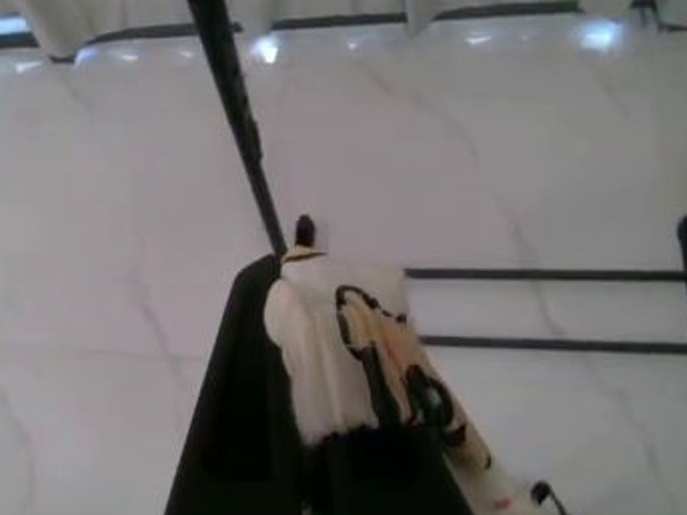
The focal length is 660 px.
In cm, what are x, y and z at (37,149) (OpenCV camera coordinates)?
(-77.9, -27.9, 157.7)

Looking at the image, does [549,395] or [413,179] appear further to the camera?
[413,179]

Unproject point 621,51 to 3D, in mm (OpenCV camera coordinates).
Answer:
(600, -450, 1582)

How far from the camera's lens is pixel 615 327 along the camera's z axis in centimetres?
125.2

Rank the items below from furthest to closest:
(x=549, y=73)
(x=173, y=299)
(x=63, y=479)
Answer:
1. (x=549, y=73)
2. (x=173, y=299)
3. (x=63, y=479)

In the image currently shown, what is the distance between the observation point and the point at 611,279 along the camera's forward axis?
1301 millimetres

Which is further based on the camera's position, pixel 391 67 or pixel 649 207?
pixel 391 67

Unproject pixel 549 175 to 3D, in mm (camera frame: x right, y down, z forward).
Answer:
(411, -164, 1432)

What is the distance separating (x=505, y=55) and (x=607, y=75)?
0.218m

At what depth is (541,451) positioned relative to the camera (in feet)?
3.754

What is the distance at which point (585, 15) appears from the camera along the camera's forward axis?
163.3cm

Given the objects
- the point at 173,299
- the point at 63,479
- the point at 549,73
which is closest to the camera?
the point at 63,479

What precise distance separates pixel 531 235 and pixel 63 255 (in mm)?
997

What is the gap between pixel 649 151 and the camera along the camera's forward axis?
144.5 centimetres

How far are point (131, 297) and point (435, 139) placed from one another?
748 mm

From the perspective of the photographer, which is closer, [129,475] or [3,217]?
[129,475]

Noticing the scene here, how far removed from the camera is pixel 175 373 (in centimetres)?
124.7

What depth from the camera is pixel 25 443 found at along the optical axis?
1.184m

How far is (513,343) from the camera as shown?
1245 millimetres

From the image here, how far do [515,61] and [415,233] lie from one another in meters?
0.512

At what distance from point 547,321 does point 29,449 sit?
1.015m

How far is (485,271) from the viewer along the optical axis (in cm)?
132.3

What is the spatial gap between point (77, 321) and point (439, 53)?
41.15 inches
